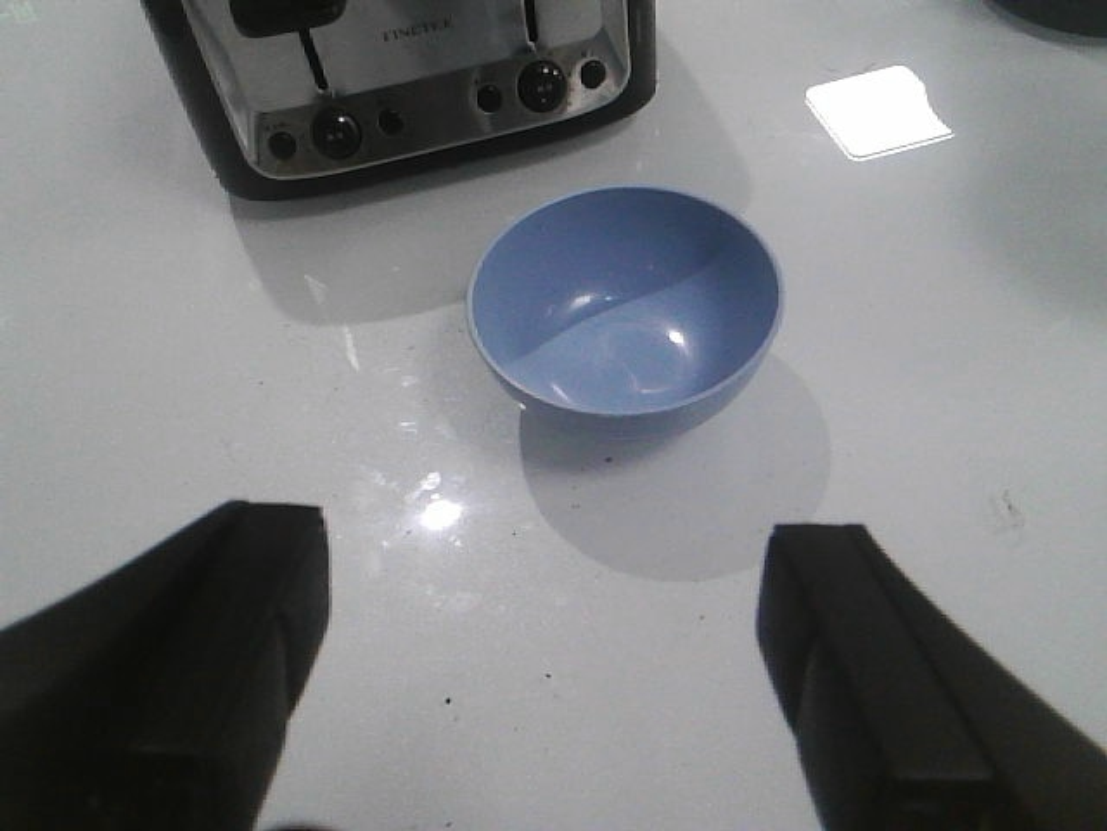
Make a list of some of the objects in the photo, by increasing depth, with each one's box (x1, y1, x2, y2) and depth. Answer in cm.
1. blue bowl: [467, 187, 782, 438], 42.2 cm
2. silver black toaster: [144, 0, 656, 199], 44.7 cm
3. black round object: [311, 107, 362, 161], 46.3 cm
4. black round object: [268, 132, 298, 161], 46.4 cm
5. black round object: [377, 109, 405, 135], 46.7 cm
6. black round object: [476, 85, 503, 114], 47.2 cm
7. black round object: [517, 61, 567, 113], 47.3 cm
8. black round object: [579, 59, 607, 90], 47.8 cm
9. white square paper: [806, 66, 953, 161], 51.0 cm

